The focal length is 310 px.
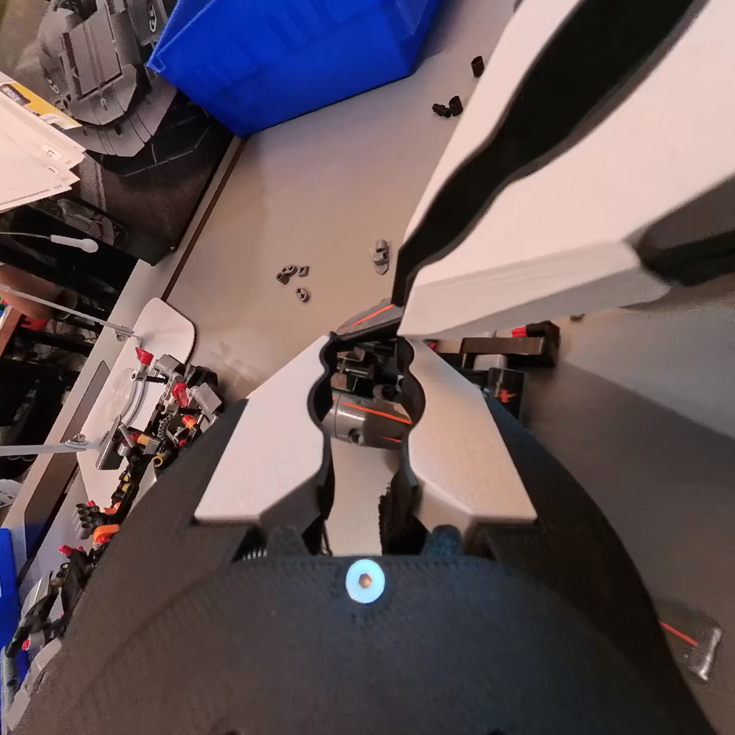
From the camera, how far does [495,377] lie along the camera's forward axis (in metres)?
0.127

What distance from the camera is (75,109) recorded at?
315 millimetres

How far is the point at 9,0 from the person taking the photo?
0.270m

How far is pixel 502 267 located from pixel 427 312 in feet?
0.089

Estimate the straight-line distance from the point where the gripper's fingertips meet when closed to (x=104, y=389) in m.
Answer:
0.429

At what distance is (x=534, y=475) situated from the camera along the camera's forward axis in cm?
7.0

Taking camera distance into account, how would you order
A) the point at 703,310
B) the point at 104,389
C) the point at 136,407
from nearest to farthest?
the point at 703,310
the point at 136,407
the point at 104,389

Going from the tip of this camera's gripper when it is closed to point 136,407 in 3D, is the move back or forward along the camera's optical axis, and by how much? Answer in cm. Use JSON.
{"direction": "forward", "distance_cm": 18.0}

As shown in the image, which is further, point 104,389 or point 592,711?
point 104,389

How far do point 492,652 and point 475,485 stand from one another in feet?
0.098

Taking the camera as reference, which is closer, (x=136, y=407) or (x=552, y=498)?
(x=552, y=498)

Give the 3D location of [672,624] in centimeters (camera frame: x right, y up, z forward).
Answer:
(9.4, -7.9, 9.5)

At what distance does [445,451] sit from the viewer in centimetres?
7.6

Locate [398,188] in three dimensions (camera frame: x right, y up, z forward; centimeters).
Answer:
(2.2, 12.6, 21.8)

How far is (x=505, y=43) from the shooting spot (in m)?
0.062

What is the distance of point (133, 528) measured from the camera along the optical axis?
6.0 cm

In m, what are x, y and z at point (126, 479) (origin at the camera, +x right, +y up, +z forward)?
(-0.192, -0.089, 0.246)

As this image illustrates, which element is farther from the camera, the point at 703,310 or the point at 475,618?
the point at 703,310

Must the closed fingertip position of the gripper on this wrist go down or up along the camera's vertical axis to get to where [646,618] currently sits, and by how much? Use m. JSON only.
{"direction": "down", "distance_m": 0.055}

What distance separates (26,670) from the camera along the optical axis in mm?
229

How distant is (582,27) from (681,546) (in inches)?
5.56

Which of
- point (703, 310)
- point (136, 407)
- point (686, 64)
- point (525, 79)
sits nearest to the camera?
point (686, 64)

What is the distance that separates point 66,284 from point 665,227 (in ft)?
3.804

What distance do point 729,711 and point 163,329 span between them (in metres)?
0.454

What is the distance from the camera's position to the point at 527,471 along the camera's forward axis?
7.1 centimetres

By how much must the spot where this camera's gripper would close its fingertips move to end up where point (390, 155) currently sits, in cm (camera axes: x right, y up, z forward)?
(1.7, 14.4, 8.0)

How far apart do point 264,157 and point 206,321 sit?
0.198 meters
